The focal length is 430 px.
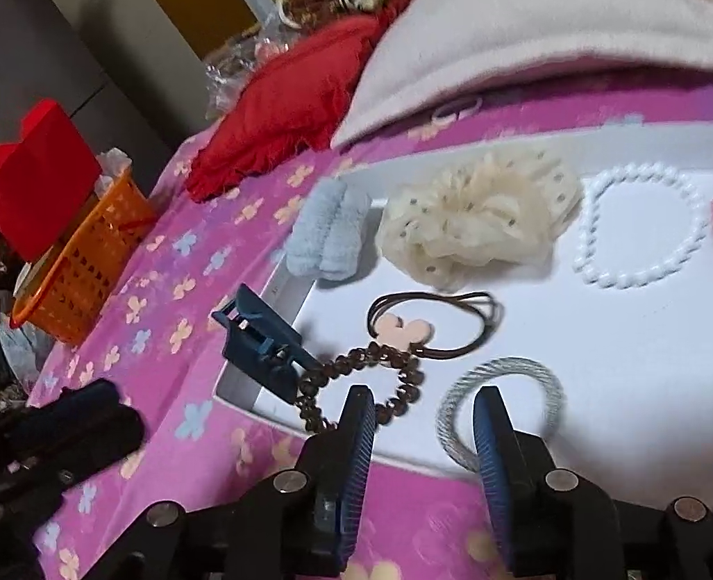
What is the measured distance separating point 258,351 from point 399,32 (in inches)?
13.80

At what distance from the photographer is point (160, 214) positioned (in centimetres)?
67.2

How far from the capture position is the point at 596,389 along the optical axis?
0.165 metres

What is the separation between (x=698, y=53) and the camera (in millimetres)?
206

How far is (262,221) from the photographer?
0.449 meters

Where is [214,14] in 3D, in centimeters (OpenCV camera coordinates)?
(-49.9, -89.0, 113.9)

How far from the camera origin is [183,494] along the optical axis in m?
0.265

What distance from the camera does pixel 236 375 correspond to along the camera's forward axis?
0.273 m

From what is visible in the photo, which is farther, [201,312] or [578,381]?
[201,312]

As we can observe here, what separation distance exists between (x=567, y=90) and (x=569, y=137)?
0.131 metres

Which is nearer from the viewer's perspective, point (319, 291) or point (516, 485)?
point (516, 485)

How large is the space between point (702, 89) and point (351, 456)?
357 millimetres

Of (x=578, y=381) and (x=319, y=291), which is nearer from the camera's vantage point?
(x=578, y=381)

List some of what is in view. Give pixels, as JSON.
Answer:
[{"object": "silver mesh bangle", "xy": [452, 402]}]

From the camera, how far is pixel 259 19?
112.3cm

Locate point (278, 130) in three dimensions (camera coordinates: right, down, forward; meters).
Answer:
(-0.105, -0.203, 0.521)

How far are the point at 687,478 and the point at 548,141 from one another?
0.688ft

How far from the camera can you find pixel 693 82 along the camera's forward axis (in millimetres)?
234
